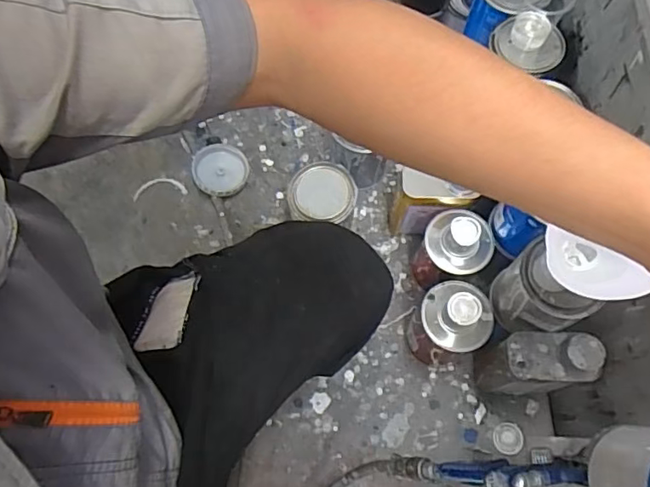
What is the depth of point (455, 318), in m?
0.760
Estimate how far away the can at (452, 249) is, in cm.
84.9
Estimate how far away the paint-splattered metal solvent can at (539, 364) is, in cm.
77.5
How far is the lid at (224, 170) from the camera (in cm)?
99.3
